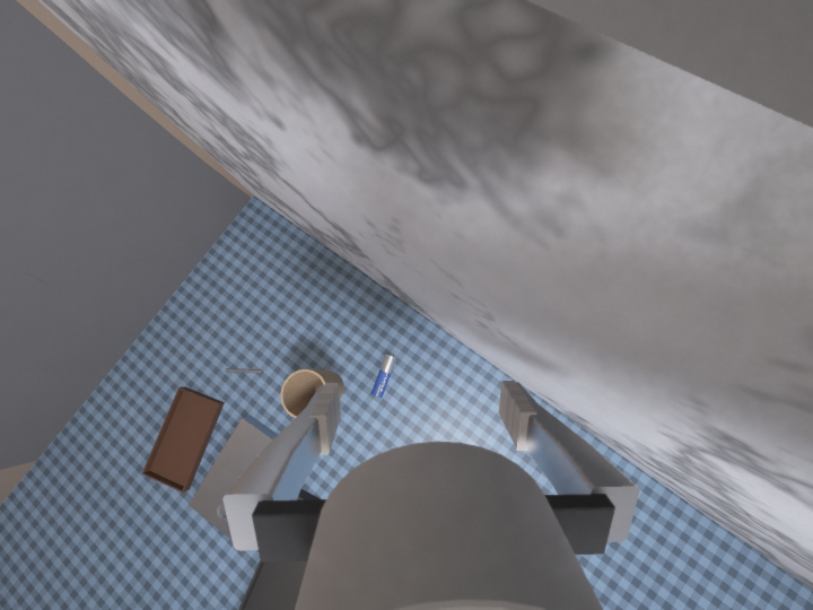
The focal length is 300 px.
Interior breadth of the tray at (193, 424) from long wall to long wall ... 56 millimetres
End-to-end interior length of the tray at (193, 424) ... 104 millimetres
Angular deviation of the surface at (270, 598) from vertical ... 90°
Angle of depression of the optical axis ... 79°
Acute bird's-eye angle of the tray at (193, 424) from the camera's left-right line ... 72°
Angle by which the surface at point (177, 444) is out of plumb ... 90°
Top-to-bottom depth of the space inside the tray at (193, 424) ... 8 millimetres
